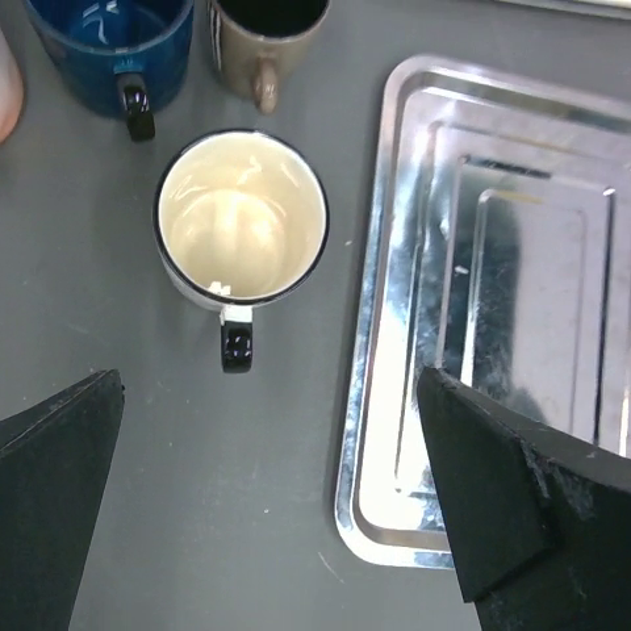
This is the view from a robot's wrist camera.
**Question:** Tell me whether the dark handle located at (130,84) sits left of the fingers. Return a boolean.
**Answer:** True

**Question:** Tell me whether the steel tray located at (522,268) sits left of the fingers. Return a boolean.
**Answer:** False

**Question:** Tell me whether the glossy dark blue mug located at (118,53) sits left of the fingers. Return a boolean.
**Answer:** True

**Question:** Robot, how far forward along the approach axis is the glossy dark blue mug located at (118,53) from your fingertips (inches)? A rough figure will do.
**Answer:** 7 inches

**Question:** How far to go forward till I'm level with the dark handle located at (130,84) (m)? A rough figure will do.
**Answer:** 0.18 metres

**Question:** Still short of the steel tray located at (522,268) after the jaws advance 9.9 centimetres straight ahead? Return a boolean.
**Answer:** True

